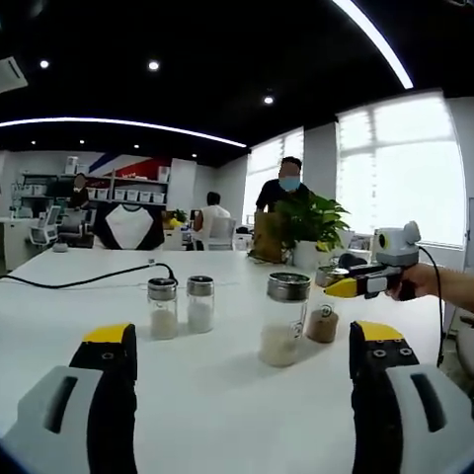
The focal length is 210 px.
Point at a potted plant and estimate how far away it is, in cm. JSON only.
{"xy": [311, 222], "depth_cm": 89.5}
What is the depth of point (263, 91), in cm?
245.9
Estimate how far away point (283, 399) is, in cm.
17.0
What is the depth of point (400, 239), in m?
0.264
